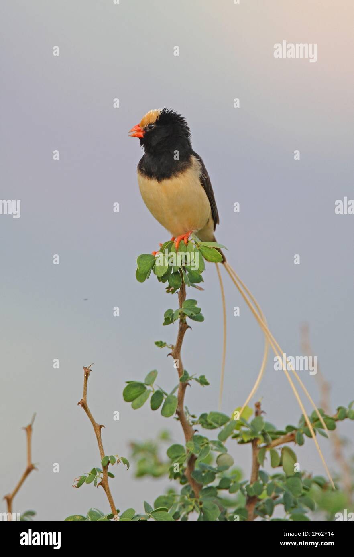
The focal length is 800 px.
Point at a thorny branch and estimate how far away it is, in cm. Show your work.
Position in the image: (182, 394)
Edge pixels: (182, 282), (197, 497)
Size in pixels = √((197 - 182)² + (497 - 282)²) = 216 px
True size ≈ 10.9 cm
Depth = focal length × true size / size in pixels = 800 × 10.9 / 216 = 40.4 cm
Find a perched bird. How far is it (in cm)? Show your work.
Position in the image: (196, 214)
Edge pixels: (146, 114), (332, 487)
Size in pixels = √((332 - 146)² + (487 - 114)²) = 417 px
True size ≈ 27.8 cm
Depth = focal length × true size / size in pixels = 800 × 27.8 / 417 = 53.3 cm
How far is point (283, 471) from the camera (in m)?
0.420
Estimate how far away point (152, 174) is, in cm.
52.7
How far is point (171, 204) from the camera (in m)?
0.525
